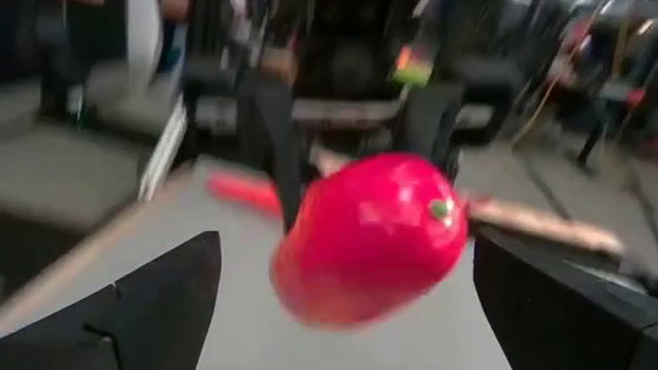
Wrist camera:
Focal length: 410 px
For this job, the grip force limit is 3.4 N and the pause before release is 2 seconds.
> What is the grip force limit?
The grip force limit is 3.4 N.
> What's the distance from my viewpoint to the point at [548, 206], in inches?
116.8 in
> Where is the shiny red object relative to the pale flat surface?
Above it
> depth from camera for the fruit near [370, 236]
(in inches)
5.0 in
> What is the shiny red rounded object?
Fruit
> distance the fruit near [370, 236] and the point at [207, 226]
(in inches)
16.5 in
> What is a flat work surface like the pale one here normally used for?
It is used for resting things on while working.
